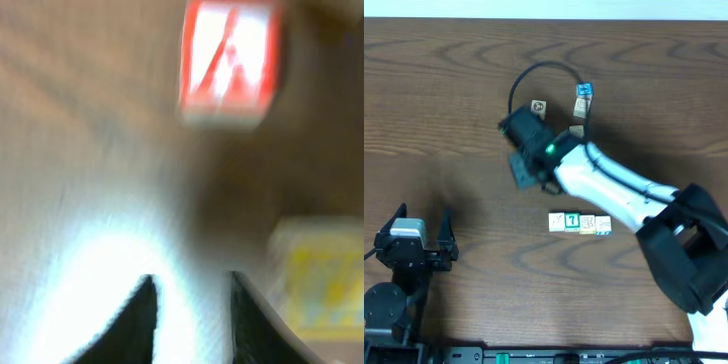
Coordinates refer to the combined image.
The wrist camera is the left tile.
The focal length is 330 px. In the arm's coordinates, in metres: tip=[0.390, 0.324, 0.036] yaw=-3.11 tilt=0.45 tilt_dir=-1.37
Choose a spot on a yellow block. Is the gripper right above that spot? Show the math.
Yellow block: pixel (336, 278)
Going straight down, the gripper lands at: (194, 265)
Error right in the image ≈ 0.047 m
Error up in the image ≈ 0.005 m, after correcting for the viewing angle (in raw pixels, the point is below the landing spot)
Image right, in the arm's axes = (cos(yaw), sin(yaw)) = (cos(-3.11), sin(-3.11)) = (-1.000, -0.032)
Image up, in the arm's axes = (-sin(yaw), cos(yaw)) = (0.032, -1.000)
Move = error right × image right + error up × image up = 0.047 × (-1.000, -0.032) + 0.005 × (0.032, -1.000) = (-0.047, -0.007) m
Goal = tip + move = (0.390, 0.324) + (-0.047, -0.007) = (0.343, 0.317) m
Distance to move = √((-0.047)² + (-0.007)²) = 0.048 m
Lined up (within 0.02 m)? 0.048 ≥ 0.02, so no
